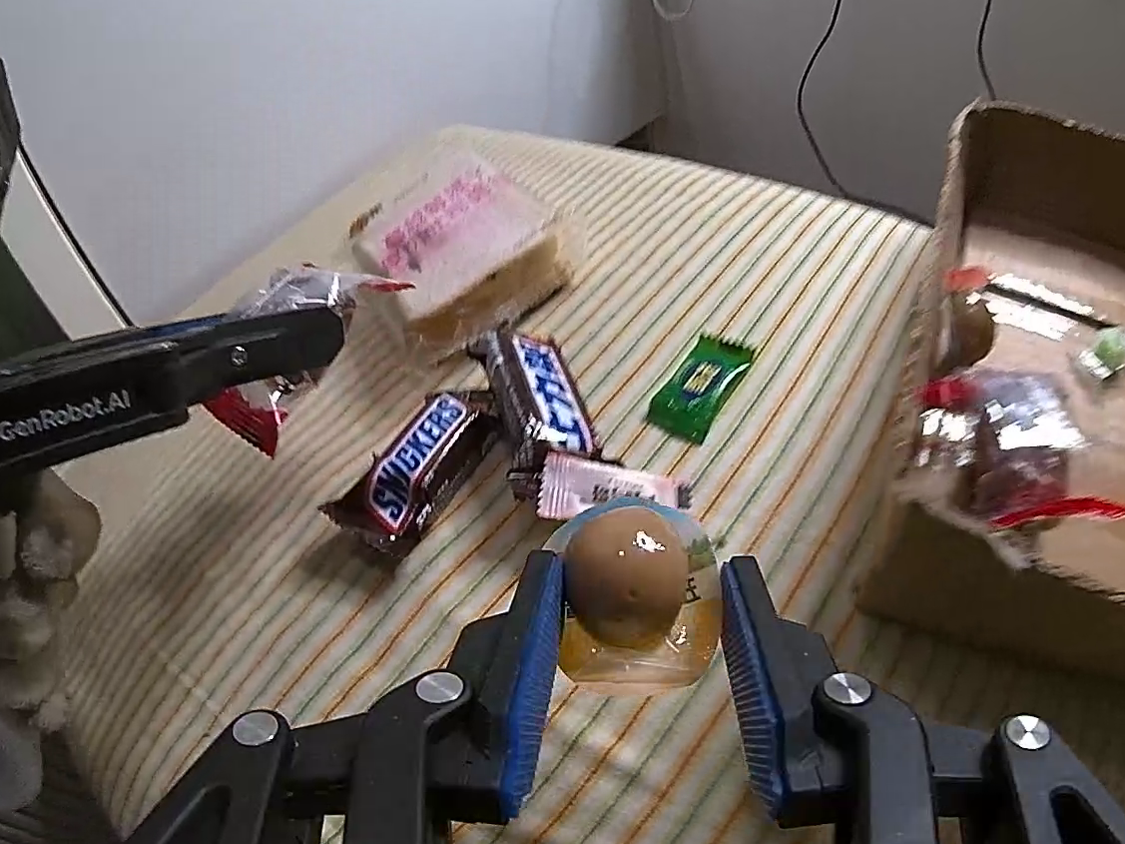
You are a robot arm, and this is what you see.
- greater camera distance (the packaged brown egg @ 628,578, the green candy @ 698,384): green candy
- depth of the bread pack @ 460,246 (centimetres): 26.2
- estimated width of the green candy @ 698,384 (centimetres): 2.3
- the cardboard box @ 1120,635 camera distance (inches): 4.1
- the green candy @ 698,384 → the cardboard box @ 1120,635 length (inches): 6.5
